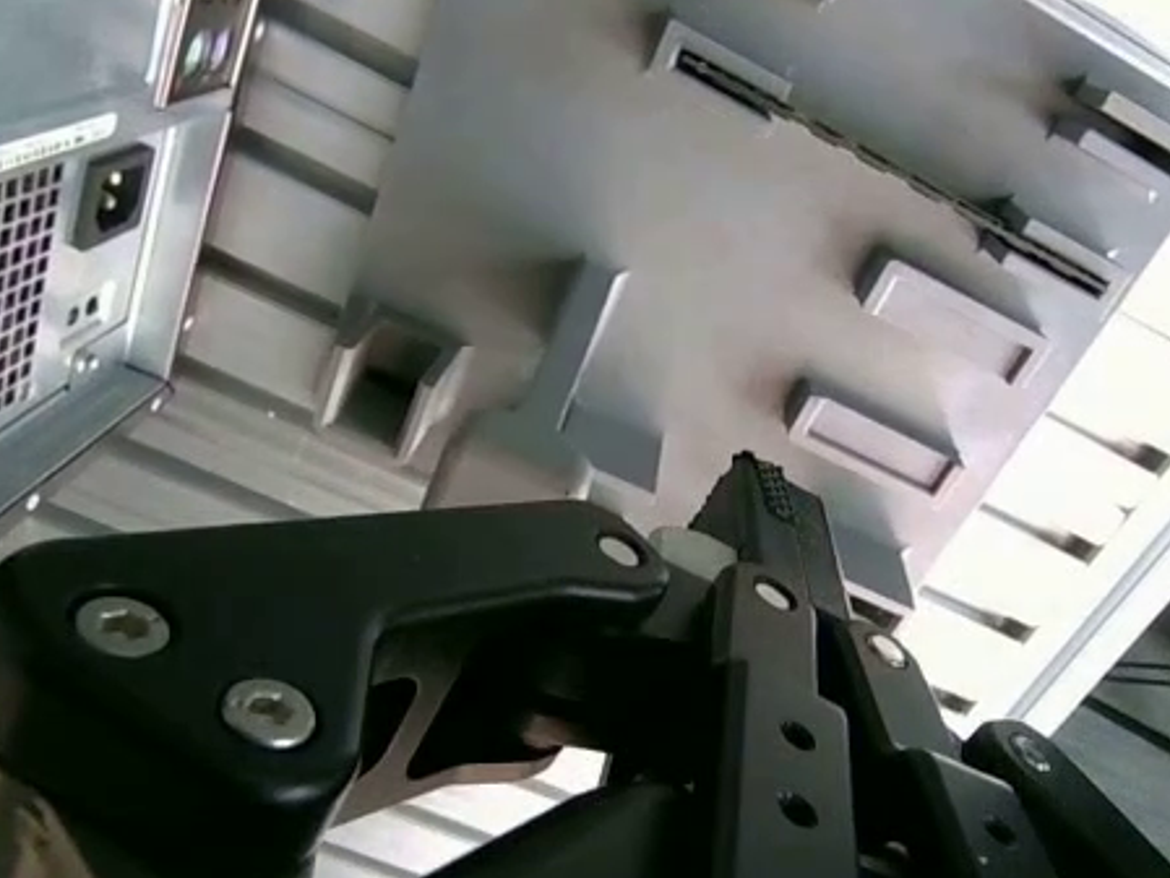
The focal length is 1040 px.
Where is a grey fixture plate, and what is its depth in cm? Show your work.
Location: (548, 152)
Endpoints: (402, 127), (1093, 334)
Apparent size = √((1093 - 402)² + (334 - 127)²) = 721 px
Real size ≈ 21.9 cm
Distance = focal length × real size / apparent size = 1040 × 21.9 / 721 = 31.6 cm
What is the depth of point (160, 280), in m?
0.32
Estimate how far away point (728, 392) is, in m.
0.34
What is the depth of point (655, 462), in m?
0.33
